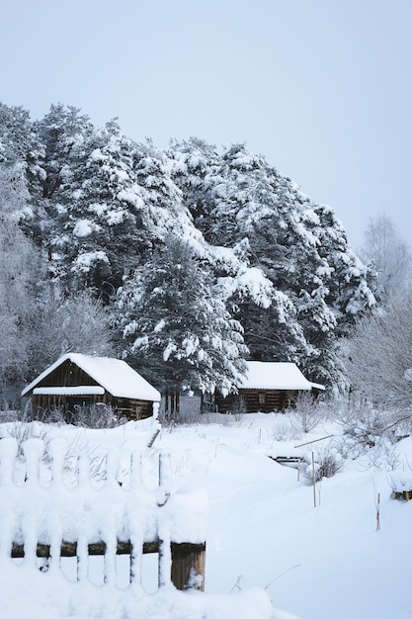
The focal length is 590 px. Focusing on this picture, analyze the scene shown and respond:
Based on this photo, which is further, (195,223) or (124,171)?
(195,223)

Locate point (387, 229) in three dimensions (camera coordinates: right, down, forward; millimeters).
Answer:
(13546, -5926, 43625)

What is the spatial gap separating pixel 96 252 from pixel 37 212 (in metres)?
6.42

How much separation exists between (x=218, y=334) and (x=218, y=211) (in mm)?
15061

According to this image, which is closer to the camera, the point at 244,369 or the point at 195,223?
the point at 244,369

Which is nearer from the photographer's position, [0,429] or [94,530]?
[94,530]

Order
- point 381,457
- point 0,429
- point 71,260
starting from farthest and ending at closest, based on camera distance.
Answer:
point 71,260 → point 381,457 → point 0,429

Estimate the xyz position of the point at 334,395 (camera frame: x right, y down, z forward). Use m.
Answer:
(8.56, 5.70, 39.03)

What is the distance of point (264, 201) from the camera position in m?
41.0

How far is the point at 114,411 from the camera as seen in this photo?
2159cm

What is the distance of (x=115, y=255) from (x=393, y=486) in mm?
30076

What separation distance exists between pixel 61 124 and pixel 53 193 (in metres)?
5.99

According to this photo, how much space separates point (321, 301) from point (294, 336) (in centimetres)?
412

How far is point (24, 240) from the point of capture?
25594mm

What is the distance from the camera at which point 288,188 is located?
44531 mm

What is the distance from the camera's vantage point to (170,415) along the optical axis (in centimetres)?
2741

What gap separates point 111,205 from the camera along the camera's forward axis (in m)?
36.4

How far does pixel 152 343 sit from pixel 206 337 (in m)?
2.74

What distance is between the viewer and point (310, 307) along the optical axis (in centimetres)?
4069

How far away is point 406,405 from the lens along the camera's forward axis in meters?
14.2

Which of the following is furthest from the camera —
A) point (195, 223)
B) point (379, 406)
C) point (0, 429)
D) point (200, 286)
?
point (195, 223)

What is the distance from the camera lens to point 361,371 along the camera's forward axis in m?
16.7

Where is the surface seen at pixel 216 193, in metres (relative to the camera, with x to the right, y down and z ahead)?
(0.79, -8.48, 42.78)
